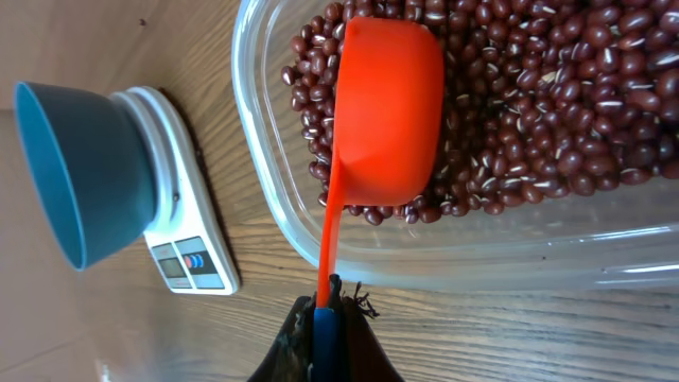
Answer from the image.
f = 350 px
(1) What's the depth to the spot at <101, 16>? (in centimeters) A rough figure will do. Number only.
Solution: 41
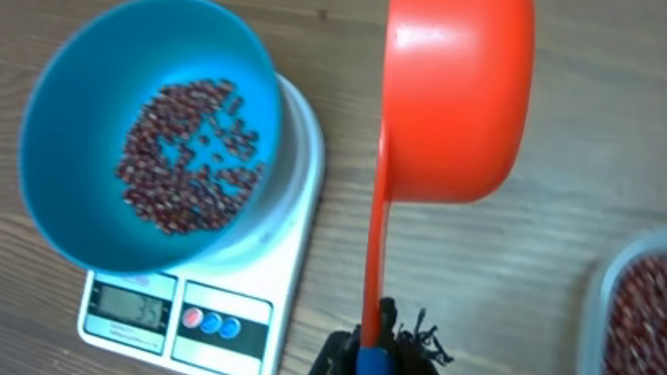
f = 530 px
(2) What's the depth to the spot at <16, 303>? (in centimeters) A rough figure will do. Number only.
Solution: 44
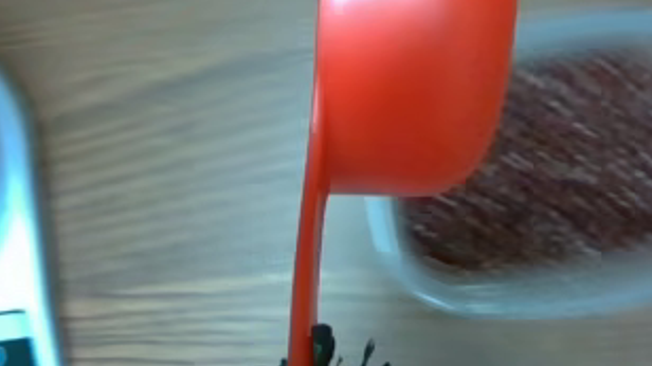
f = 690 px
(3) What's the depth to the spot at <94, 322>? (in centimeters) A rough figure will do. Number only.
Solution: 38
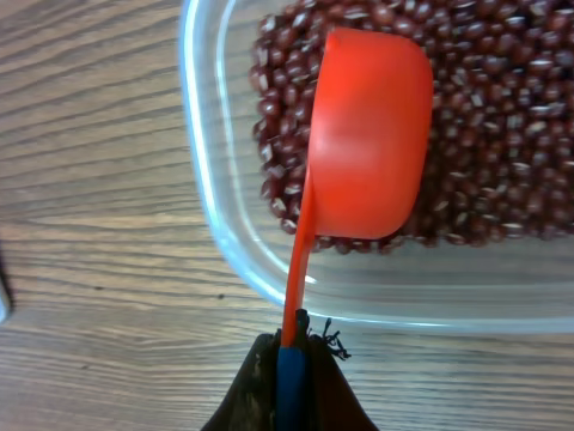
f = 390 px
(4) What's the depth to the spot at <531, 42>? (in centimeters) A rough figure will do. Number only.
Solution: 12
